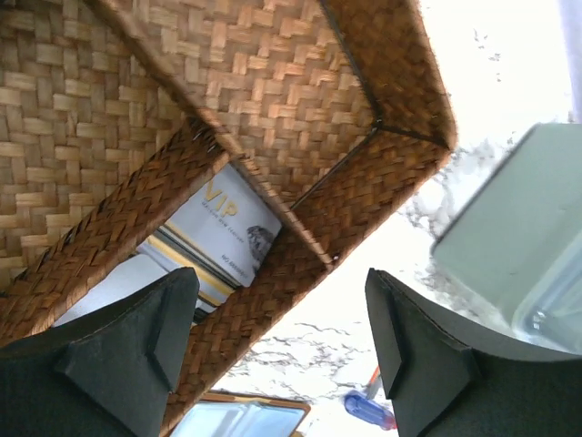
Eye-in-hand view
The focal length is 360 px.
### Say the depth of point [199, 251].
Roughly 22 centimetres from the viewpoint.

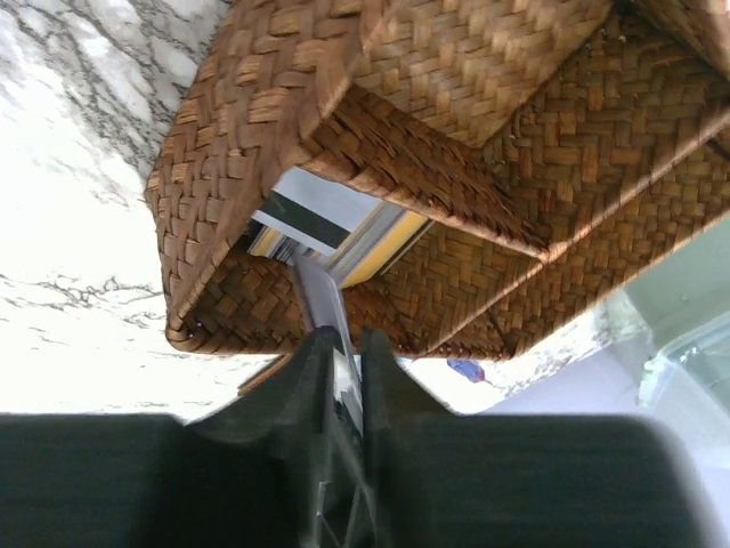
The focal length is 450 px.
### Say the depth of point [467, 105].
Roughly 22 centimetres from the viewpoint.

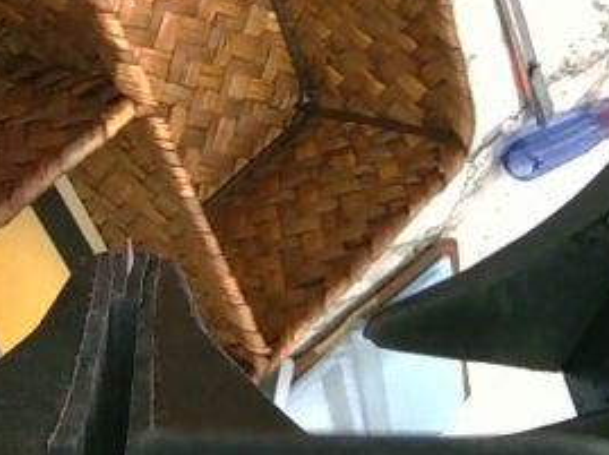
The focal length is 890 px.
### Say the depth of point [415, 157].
Roughly 31 centimetres from the viewpoint.

